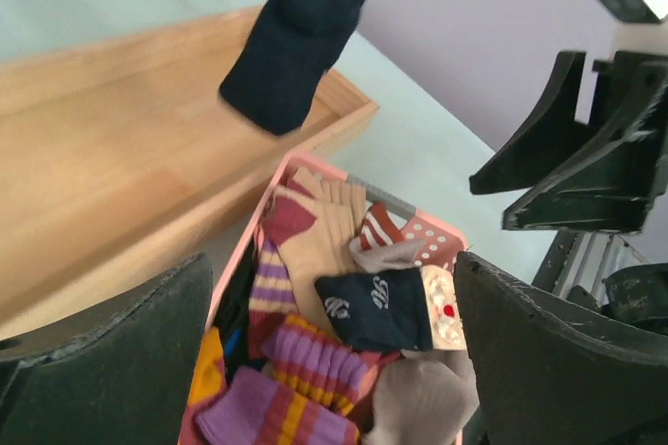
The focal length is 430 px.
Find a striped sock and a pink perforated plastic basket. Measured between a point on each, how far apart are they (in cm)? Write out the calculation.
Striped sock: pixel (318, 366), depth ≈ 31.8 cm
Pink perforated plastic basket: pixel (421, 226), depth ≈ 45.1 cm
Offset in the image plane ≈ 14.3 cm
Depth offset = 45.1 - 31.8 = 13.3 cm
Straight-line distance = √(offset in the image plane² + depth offset²) = √(14.3² + 13.3²) = 19.5 cm
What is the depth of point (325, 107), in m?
0.62
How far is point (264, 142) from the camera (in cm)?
52.5
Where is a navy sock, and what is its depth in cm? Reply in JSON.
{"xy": [374, 303], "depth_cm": 36.4}
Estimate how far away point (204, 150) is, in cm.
48.1
